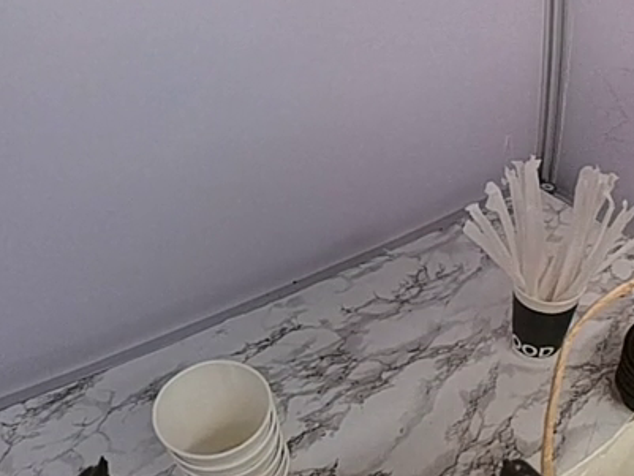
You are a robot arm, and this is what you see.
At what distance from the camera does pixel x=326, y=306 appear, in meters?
0.735
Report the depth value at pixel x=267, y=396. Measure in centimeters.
37.5
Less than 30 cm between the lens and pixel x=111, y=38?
no
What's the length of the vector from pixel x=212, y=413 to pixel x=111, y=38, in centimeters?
39.9
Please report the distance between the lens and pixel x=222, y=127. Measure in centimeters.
63.5
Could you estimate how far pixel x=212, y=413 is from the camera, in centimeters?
40.7
